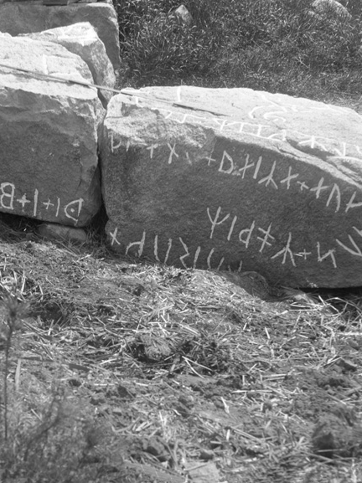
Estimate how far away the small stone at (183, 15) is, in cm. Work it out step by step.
Endpoints: (177, 7), (190, 23)
Real span ≈ 19.2 cm
Span in pixels = √((190 - 177)² + (23 - 7)²) = 21 px
Focal length ≈ 730 px
Depth = focal length · real span / span in pixels = 730 · 19.2 / 21 = 667.4 cm
